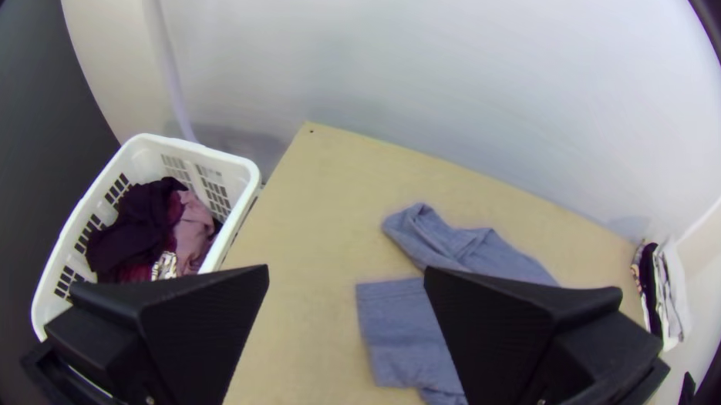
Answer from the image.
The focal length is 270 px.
what depth is the spot at (483,66) at
Answer:
approximately 0.407m
How far does the spot at (316,99) lie from the point of view of this shot?
Answer:
approximately 0.553m
How far into the scene is the spot at (291,81), counting from the camera?
Answer:
approximately 0.522m
